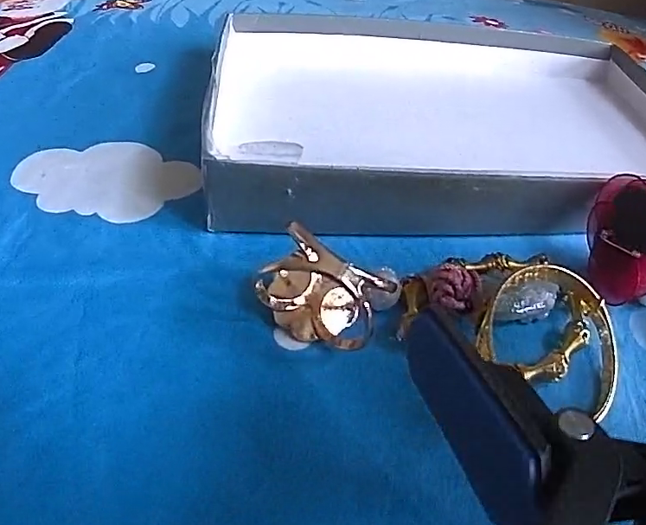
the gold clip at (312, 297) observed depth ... 16.7 centimeters.
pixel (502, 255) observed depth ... 19.4 centimeters.
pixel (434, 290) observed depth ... 17.2 centimeters.
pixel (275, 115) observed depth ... 26.3 centimeters.
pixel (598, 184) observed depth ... 20.0 centimeters.
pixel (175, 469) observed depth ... 13.2 centimeters.
